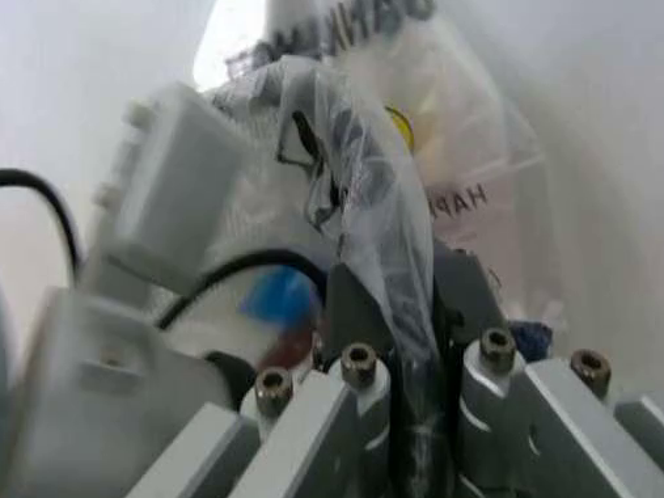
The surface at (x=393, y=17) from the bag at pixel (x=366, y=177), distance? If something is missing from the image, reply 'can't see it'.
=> 11.2 inches
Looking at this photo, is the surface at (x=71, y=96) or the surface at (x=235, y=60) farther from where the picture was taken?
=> the surface at (x=71, y=96)
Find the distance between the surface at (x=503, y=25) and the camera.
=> 14.8 inches
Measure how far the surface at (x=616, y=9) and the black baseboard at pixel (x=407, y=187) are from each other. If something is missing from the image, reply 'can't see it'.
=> can't see it
